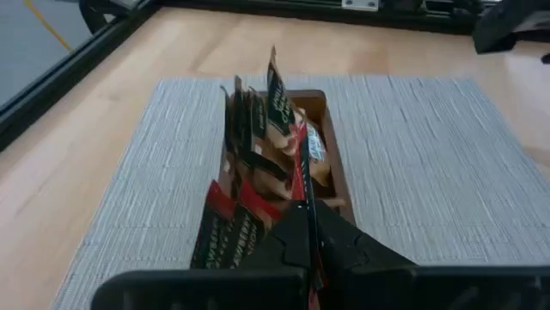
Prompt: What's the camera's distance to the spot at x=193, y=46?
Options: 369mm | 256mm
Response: 369mm

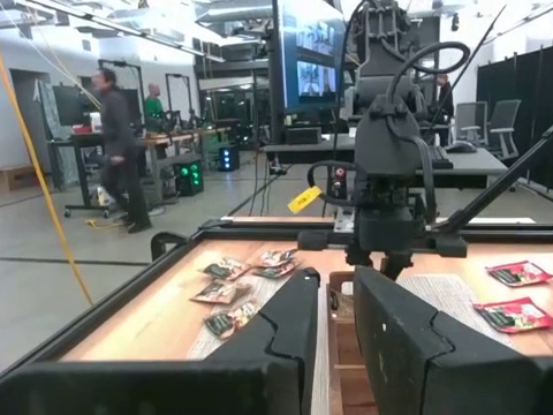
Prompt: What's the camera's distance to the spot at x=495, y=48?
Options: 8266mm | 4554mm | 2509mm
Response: 4554mm

